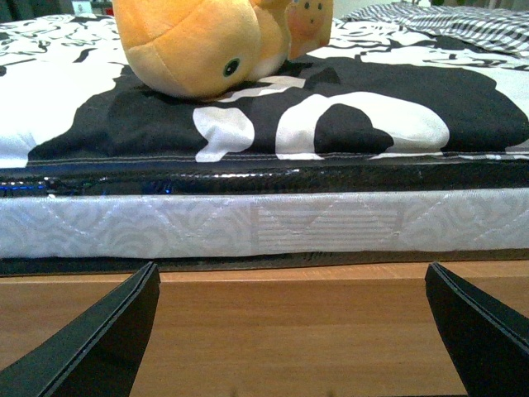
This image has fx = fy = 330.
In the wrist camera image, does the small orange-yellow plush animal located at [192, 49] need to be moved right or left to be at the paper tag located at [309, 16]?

right

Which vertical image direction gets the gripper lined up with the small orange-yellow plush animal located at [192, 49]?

up

